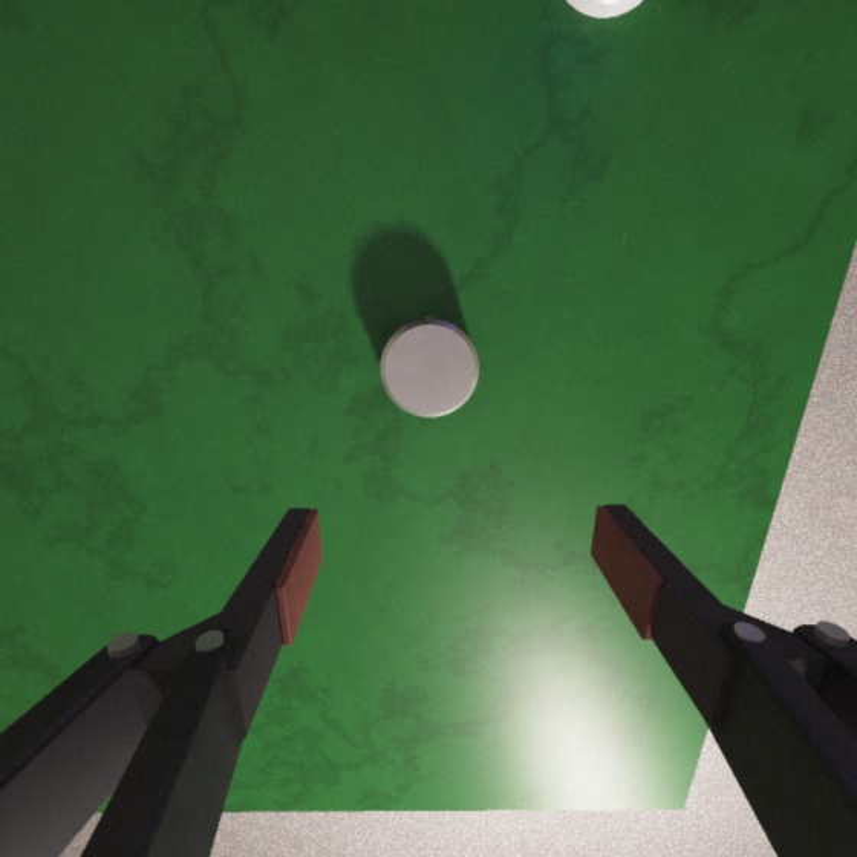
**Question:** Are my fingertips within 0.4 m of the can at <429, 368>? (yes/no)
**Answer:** Yes.

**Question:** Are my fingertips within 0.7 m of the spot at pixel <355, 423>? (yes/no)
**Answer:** Yes.

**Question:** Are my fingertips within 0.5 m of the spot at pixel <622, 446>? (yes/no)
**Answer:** Yes.

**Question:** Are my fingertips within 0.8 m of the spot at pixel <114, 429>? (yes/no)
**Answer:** Yes.

